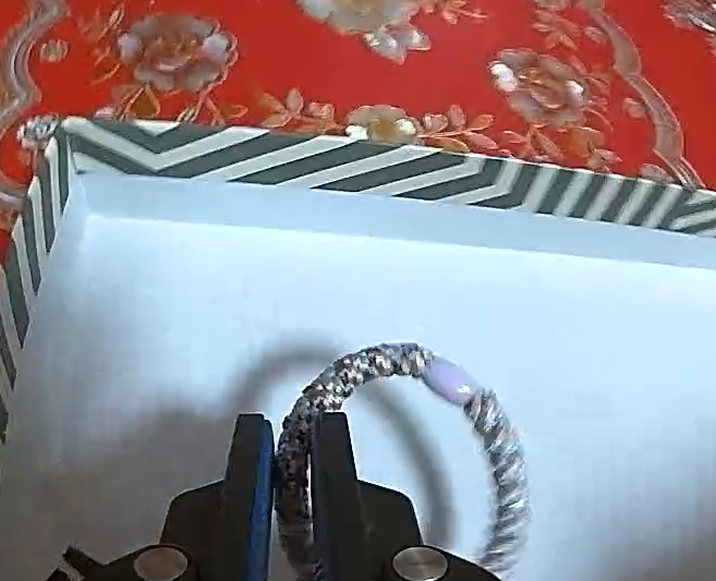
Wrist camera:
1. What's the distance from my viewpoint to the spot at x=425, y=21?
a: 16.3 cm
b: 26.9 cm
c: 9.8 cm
b
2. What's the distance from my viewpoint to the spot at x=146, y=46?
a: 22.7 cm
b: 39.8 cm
a
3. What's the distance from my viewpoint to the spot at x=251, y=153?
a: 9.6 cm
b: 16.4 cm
b
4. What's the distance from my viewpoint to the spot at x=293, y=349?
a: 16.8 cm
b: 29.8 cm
a
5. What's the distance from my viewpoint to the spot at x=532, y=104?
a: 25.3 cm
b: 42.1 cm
a
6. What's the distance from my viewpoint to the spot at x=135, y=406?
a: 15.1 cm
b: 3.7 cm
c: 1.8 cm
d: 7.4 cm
a
